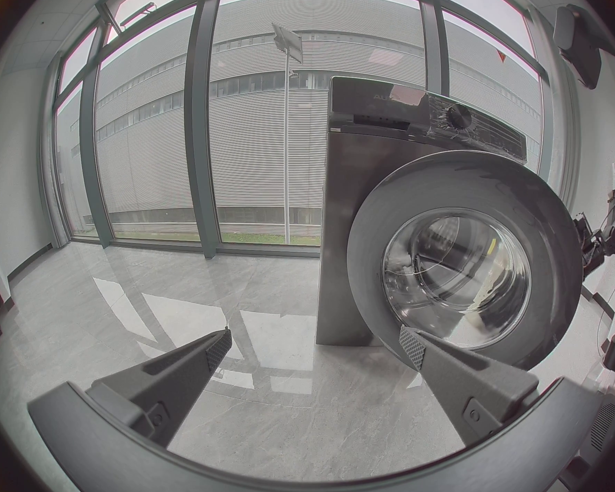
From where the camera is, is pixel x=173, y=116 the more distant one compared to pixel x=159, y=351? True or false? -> True
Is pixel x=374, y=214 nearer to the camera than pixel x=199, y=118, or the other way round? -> pixel x=374, y=214
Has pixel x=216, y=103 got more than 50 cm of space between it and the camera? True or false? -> True
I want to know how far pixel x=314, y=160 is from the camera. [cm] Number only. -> 103.2
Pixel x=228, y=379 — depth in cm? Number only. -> 51.4
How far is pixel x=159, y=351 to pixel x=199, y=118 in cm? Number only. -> 126.7
